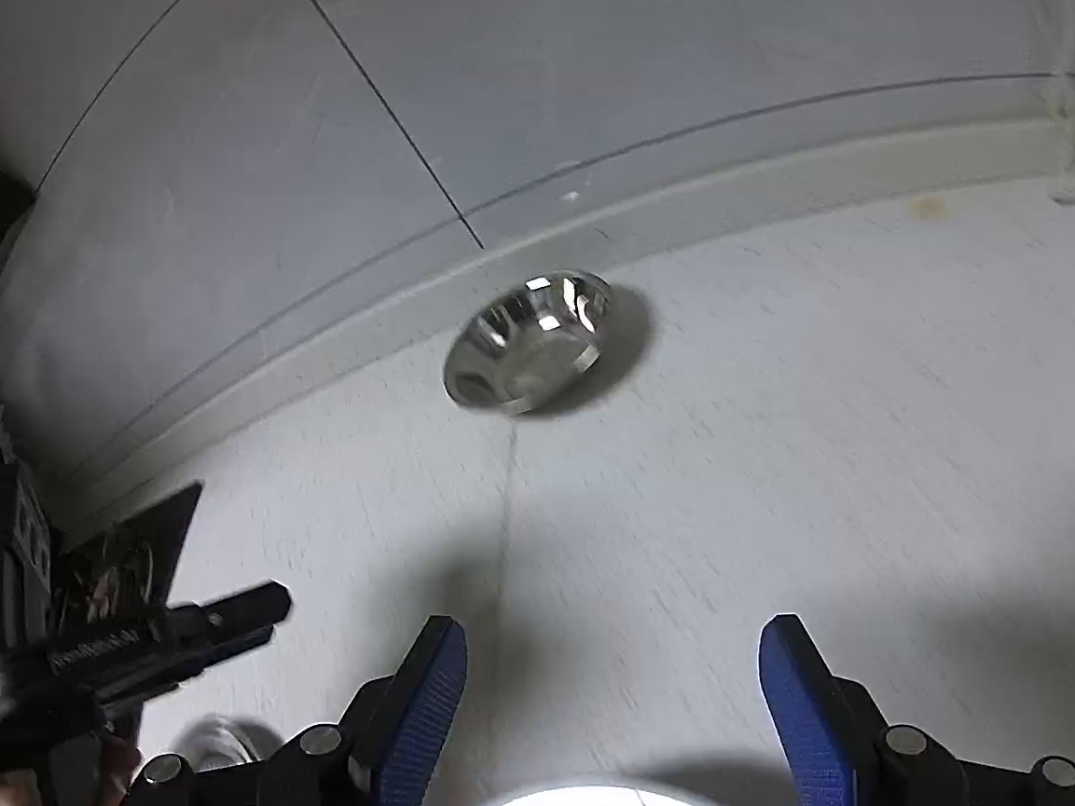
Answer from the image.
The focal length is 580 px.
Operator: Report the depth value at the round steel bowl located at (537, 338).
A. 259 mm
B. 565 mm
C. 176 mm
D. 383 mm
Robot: D
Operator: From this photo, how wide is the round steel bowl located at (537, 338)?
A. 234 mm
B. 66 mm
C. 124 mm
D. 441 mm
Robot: C
